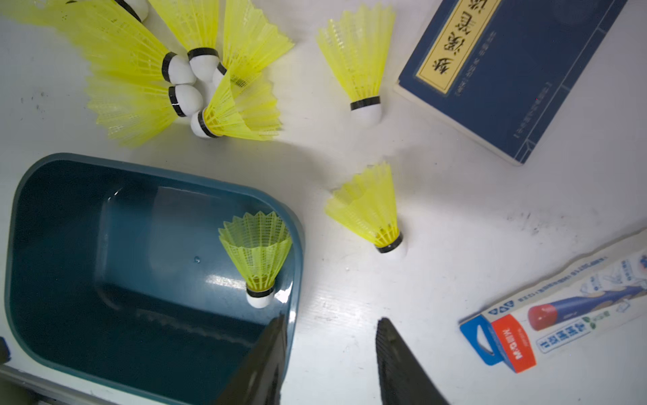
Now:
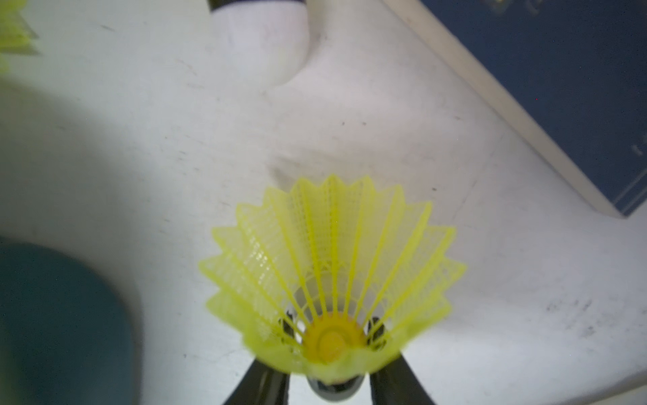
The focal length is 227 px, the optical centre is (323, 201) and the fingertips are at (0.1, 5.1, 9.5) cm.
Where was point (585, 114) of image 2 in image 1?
[490, 125]
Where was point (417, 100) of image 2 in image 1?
[423, 128]
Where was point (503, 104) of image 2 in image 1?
[458, 126]
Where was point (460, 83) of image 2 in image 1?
[439, 121]
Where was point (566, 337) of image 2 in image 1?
[524, 235]
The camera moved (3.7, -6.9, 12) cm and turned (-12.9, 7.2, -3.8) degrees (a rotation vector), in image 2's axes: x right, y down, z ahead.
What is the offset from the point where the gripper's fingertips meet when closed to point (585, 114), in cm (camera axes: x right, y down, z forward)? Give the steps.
Match in image 1: (490, 125)
Lens distortion: small
Corrected for the turn = (490, 125) rotated by (12.9, -7.2, 3.8) degrees = (469, 83)
Parallax in x = 469 − 585 = -116 px
Pixels from centre = 469 − 323 = 146 px
Depth = (focal length × move right − pixels from centre × move ahead) / parallax = (227 × 3.7 − 146 × 12) / (-116) = (839.9 − 1752) / (-116) = -912.1 / (-116) = 7.9 cm
Right of the camera ≈ 9.2 cm
Down from the camera ≈ -2.8 cm
From the fingertips = (right, down, depth) − fingertips = (9.2, -2.8, 7.9) − (0.1, 5.1, 9.5) = (9.1, -7.9, -1.6) cm
If I closed now, would that point be between the fingertips? no
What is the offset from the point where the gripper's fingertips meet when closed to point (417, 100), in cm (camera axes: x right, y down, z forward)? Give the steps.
Match in image 1: (423, 128)
Lens distortion: small, but non-square pixels can throw off triangulation
Estimated depth ≈ 8.2 cm
Right of the camera ≈ 3.4 cm
Down from the camera ≈ -3.4 cm
From the fingertips = (right, down, depth) − fingertips = (3.4, -3.4, 8.2) − (0.1, 5.1, 9.5) = (3.3, -8.5, -1.3) cm
If I closed now, would that point be between the fingertips? no
